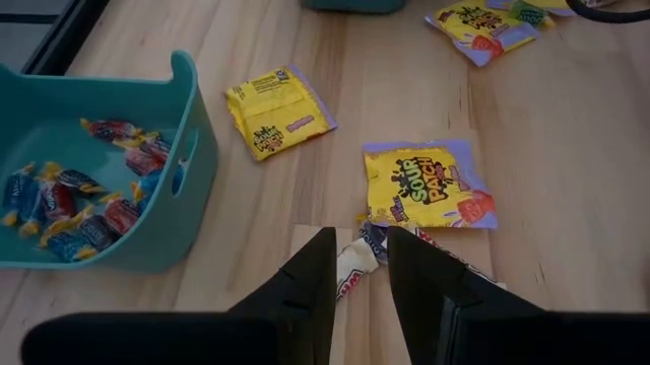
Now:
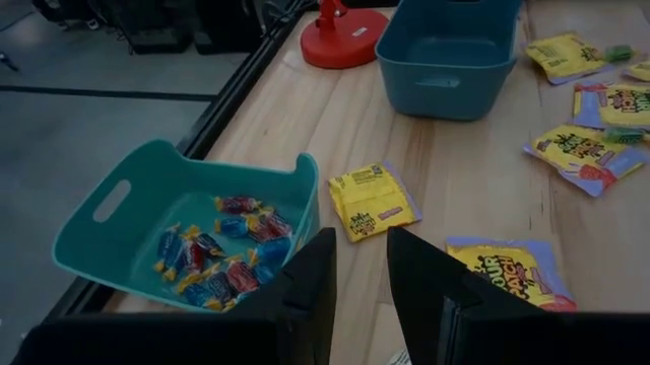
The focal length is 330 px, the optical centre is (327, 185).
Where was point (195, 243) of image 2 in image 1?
[58, 183]
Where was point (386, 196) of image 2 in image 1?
[294, 104]
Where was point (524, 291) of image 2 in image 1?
[443, 190]
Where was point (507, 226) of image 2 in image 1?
[426, 126]
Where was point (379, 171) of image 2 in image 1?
[285, 77]
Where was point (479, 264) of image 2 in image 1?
[398, 168]
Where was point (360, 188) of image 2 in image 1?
[262, 97]
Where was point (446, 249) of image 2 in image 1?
[363, 157]
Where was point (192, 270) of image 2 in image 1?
[58, 216]
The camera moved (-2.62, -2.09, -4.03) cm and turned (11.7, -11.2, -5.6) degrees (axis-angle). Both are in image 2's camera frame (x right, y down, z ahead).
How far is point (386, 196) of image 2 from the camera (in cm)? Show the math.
In image 1: (294, 104)
Lens distortion: small
With the camera's turn undone = (294, 104) rotated by (-11.7, 11.2, 5.6) degrees = (363, 173)
Disparity in x = 363 - 386 = -23 px
Pixels from centre = 363 - 327 = 36 px
Depth = (focal length * move right - pixels from centre * move ahead) / disparity = (330 * (-2.62) - 36 * (-4.03)) / (-23) = (-864.6 - (-145.08)) / (-23) = -719.52 / (-23) = 31.3 cm
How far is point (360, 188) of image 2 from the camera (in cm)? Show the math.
In image 1: (262, 97)
Lens distortion: small
With the camera's turn undone = (262, 97) rotated by (-11.7, 11.2, 5.6) degrees = (334, 165)
Disparity in x = 334 - 360 = -26 px
Pixels from centre = 334 - 327 = 7 px
Depth = (focal length * move right - pixels from centre * move ahead) / disparity = (330 * (-2.62) - 7 * (-4.03)) / (-26) = (-864.6 - (-28.21)) / (-26) = -836.39 / (-26) = 32.2 cm
